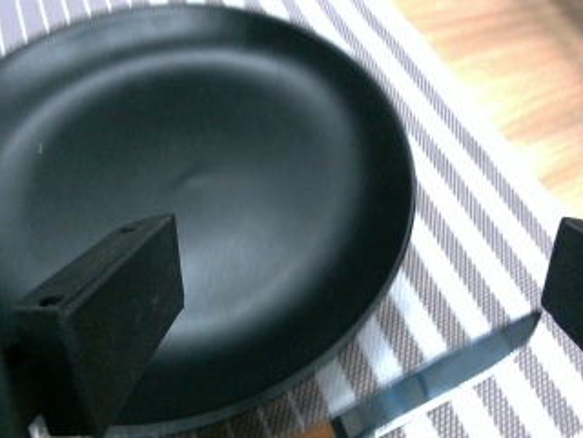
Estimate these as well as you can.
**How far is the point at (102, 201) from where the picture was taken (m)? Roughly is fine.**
The point at (102, 201) sits about 0.20 m away.

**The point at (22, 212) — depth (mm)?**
It's 190 mm away.

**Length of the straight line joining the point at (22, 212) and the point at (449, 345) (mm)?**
About 200 mm apart.

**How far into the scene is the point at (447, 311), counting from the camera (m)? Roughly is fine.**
The point at (447, 311) sits about 0.17 m away.

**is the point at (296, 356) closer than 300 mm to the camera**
yes

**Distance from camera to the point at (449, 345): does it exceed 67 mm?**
yes

